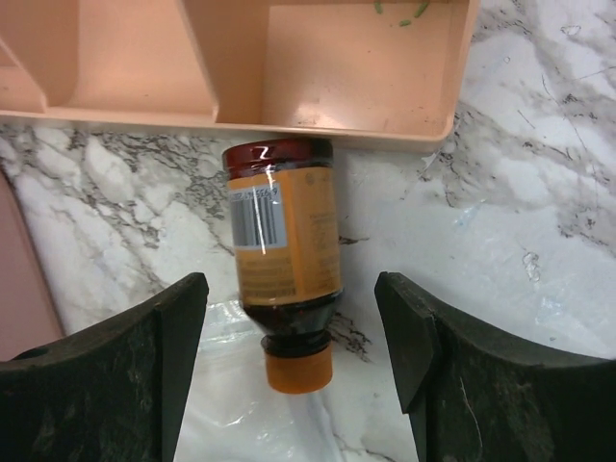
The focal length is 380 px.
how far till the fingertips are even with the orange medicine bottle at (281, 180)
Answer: ~0.7 inches
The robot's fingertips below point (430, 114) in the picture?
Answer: Yes
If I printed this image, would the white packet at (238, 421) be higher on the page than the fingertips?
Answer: No
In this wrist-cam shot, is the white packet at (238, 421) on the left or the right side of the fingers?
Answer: Left
